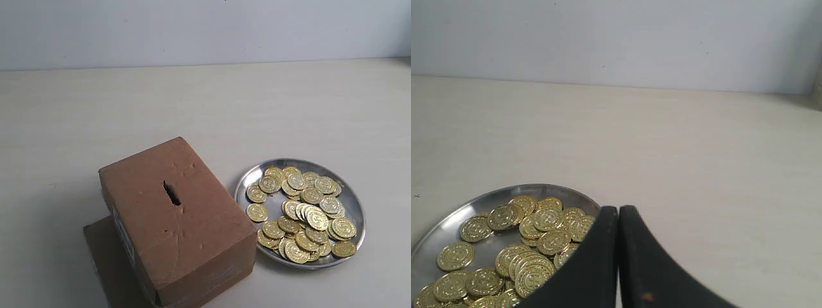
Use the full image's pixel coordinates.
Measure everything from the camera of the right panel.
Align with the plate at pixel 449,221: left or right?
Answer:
Left.
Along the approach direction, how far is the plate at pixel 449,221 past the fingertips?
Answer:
Roughly 196 mm.
